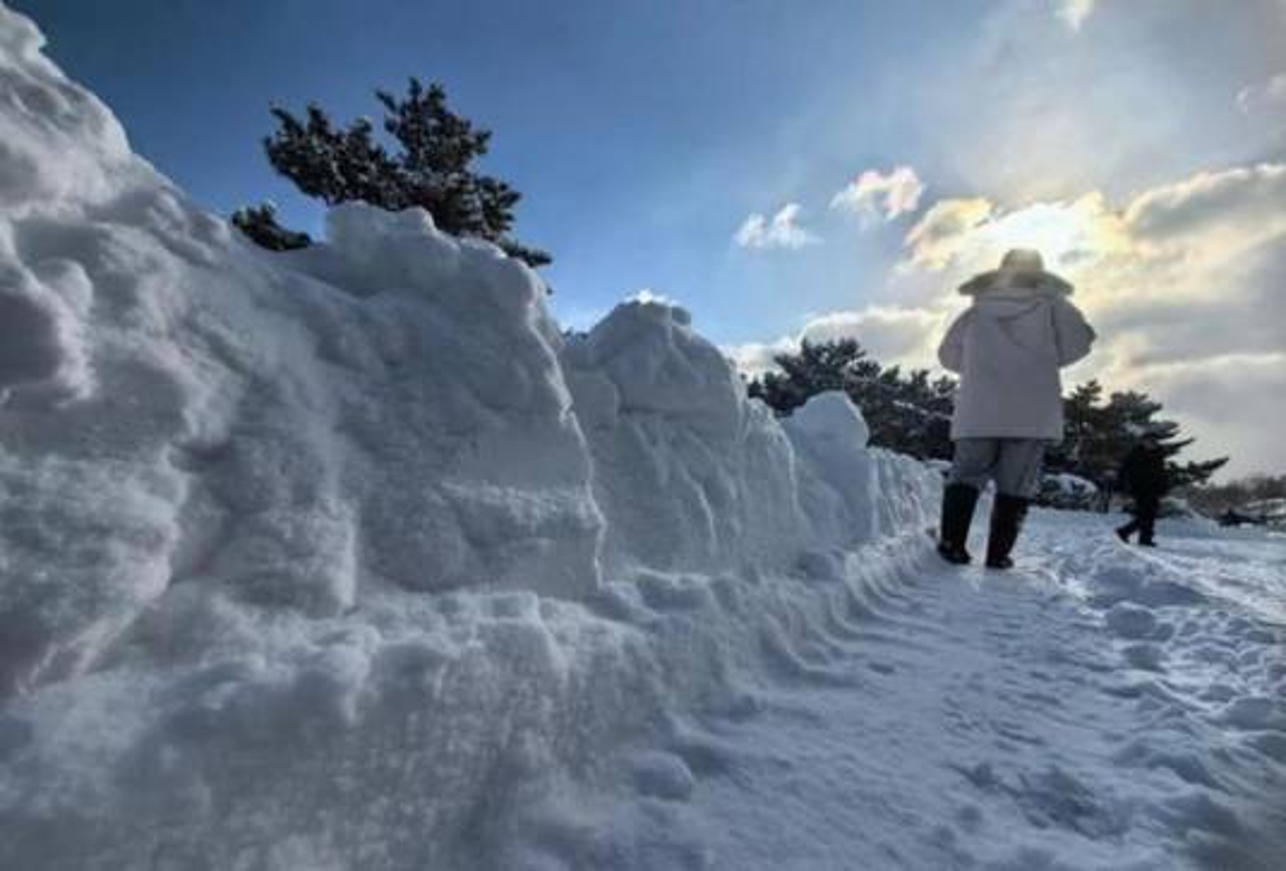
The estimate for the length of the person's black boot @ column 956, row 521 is 1.4 ft.
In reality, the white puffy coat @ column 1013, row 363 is 2.2 ft wide.
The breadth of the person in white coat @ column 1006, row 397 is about 2.3 ft.
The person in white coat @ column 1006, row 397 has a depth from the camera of 13.5 ft.
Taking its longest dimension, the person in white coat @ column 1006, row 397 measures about 5.7 ft.
